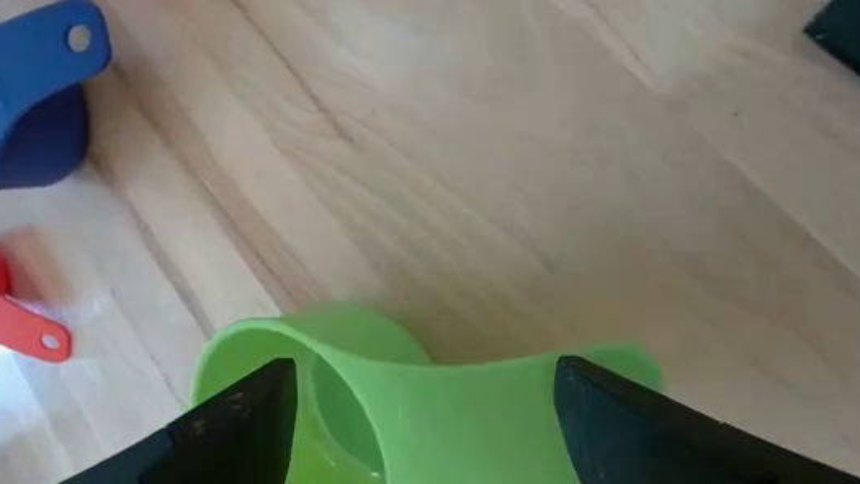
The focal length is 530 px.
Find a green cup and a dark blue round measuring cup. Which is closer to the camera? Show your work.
Green cup: at (429, 447), depth ≈ 13.1 cm
Dark blue round measuring cup: at (8, 69), depth ≈ 21.4 cm
Compare the depths: 13.1 < 21.4
Answer: green cup
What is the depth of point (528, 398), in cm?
13.1
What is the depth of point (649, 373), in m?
0.137
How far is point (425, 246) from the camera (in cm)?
17.3
